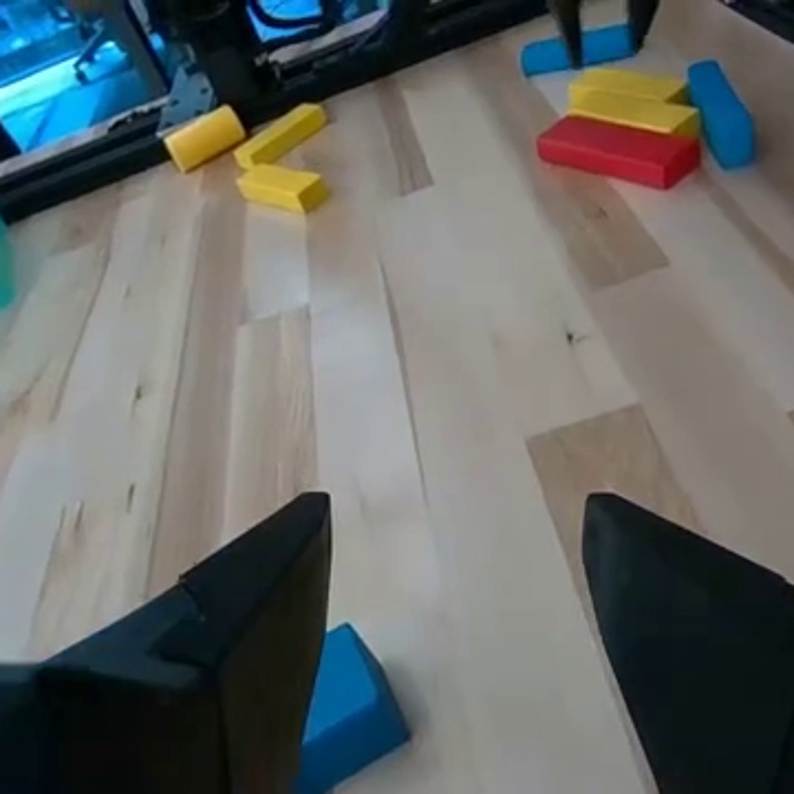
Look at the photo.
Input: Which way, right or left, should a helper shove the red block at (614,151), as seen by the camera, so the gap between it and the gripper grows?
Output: Right
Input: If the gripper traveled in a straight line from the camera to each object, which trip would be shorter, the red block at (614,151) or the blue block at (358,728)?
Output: The blue block
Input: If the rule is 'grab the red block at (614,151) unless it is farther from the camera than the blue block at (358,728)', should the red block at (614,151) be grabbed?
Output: No
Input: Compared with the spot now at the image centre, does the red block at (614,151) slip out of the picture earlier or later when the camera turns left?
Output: Earlier
